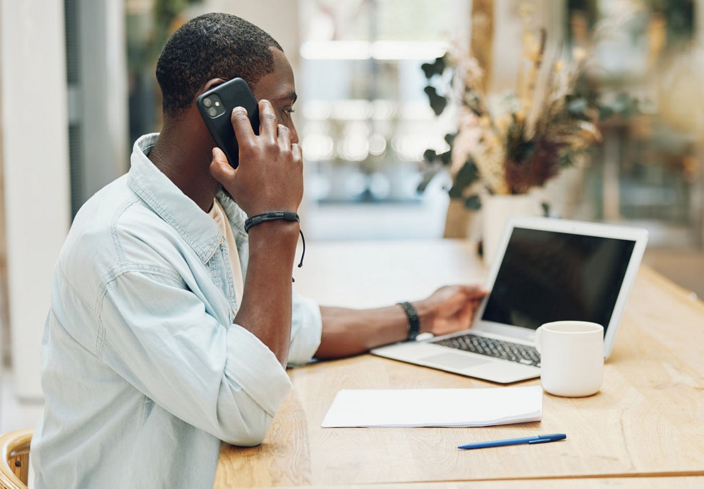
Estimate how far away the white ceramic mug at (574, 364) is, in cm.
239.4
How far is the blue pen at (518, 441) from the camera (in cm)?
221.7
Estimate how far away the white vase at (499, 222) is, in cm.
343.0
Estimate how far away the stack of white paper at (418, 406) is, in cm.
233.8
